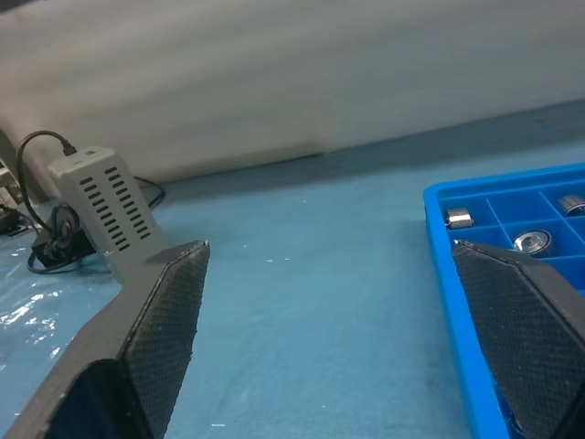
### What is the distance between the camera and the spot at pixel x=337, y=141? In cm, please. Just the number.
71

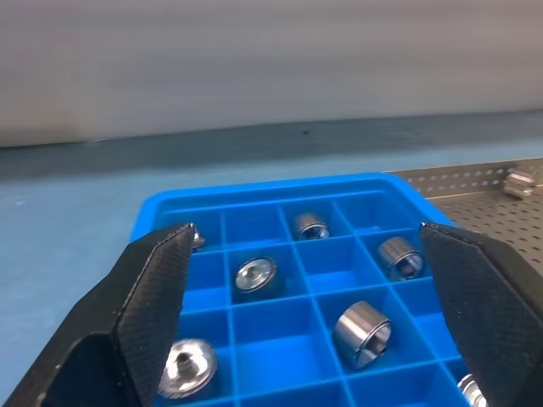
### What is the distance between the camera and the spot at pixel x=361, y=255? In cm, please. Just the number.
25

